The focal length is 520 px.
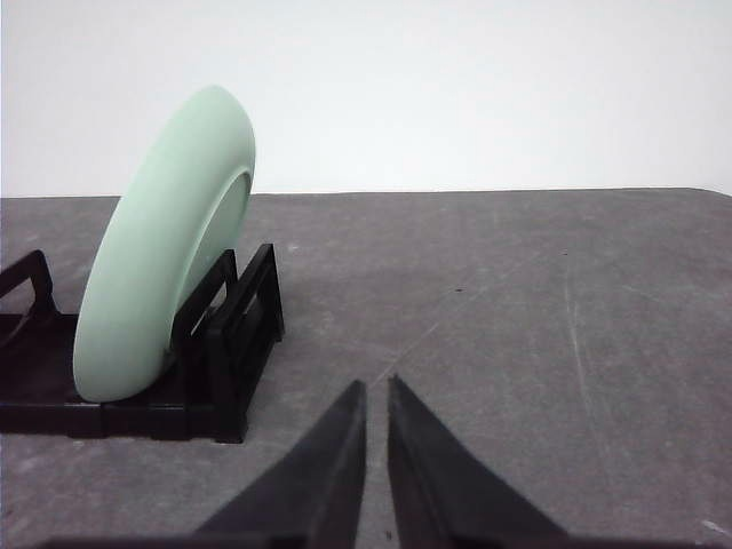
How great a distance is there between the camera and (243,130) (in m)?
0.299

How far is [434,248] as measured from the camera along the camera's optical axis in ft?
1.825

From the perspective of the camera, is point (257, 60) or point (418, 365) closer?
point (418, 365)

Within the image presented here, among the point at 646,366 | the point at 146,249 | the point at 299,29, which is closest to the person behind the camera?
the point at 146,249

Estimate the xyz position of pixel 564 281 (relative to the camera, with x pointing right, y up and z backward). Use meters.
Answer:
(0.175, -0.008, -0.482)

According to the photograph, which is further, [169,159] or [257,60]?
[257,60]

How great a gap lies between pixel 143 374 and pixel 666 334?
14.55 inches

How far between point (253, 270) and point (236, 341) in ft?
0.168

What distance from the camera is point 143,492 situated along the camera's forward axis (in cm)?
27.7

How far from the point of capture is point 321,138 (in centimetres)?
71.1

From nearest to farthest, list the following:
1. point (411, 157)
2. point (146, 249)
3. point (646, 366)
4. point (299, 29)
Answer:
point (146, 249) → point (646, 366) → point (299, 29) → point (411, 157)

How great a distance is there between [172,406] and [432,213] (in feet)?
1.391

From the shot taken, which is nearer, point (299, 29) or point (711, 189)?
point (299, 29)

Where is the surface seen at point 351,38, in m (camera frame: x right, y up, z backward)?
(-0.031, 0.297, -0.657)

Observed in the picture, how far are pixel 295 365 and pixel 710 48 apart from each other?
66.1 cm

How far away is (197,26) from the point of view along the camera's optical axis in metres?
0.652

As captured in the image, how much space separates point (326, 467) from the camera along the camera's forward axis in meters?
0.084

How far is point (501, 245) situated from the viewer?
55.9cm

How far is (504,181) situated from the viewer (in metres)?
0.734

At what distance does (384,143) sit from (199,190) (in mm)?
490

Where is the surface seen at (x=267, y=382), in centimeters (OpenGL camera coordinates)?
(-7.5, -7.6, -35.9)

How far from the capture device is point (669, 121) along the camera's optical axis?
69.6 cm

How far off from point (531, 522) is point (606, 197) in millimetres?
700
